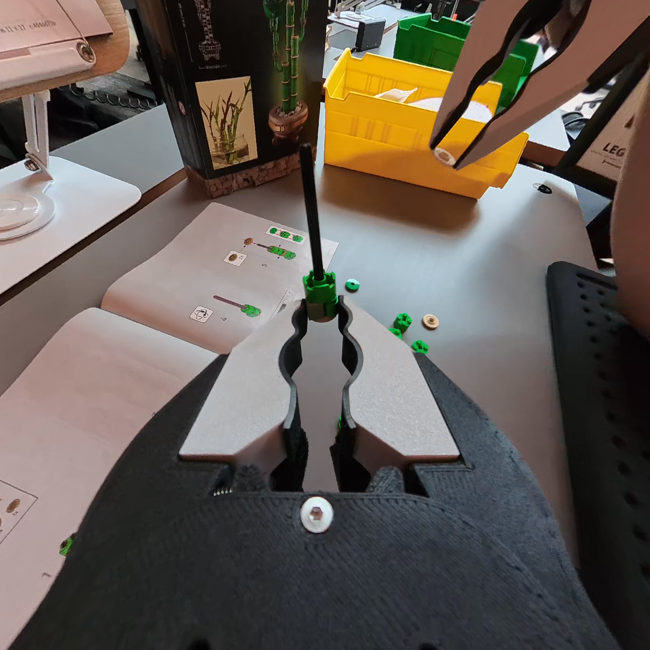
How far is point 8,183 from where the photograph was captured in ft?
1.031

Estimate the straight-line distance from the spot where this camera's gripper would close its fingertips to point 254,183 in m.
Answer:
0.315

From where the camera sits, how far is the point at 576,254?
0.398m

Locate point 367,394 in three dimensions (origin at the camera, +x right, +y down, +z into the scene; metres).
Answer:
(0.012, 0.020, 0.079)

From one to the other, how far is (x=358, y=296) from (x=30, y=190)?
39.5cm

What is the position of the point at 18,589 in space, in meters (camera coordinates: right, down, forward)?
(-0.169, 0.145, 0.150)

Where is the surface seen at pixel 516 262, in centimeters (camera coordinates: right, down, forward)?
(26.0, -8.5, 37.0)

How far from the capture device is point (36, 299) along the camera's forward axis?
24.8 centimetres

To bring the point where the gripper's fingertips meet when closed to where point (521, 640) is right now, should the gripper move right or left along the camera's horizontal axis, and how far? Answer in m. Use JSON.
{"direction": "right", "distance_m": 0.027}

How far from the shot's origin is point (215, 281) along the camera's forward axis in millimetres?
285

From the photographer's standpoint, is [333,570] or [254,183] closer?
[333,570]

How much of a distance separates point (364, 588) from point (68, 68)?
371 millimetres

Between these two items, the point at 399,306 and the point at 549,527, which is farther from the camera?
the point at 399,306

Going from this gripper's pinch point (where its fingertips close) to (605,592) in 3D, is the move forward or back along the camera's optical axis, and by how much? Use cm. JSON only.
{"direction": "forward", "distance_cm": 2.0}

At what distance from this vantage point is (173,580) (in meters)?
0.043

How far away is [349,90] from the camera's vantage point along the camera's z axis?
1.680ft

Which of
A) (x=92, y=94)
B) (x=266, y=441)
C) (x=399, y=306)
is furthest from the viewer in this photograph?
(x=92, y=94)

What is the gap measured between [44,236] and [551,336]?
0.558 meters

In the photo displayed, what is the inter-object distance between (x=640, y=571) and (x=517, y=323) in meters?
0.210

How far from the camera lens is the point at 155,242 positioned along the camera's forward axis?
0.306 meters

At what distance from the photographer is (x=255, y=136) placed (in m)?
0.345

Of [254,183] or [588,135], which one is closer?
[254,183]

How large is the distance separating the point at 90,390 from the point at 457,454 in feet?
0.831

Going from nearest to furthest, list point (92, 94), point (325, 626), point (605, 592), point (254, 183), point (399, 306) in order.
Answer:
1. point (325, 626)
2. point (605, 592)
3. point (399, 306)
4. point (254, 183)
5. point (92, 94)

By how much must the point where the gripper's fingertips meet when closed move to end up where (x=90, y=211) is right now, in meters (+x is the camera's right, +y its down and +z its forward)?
(-0.270, -0.116, 0.161)

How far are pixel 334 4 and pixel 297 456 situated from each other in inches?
189.99

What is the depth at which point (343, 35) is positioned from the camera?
870 millimetres
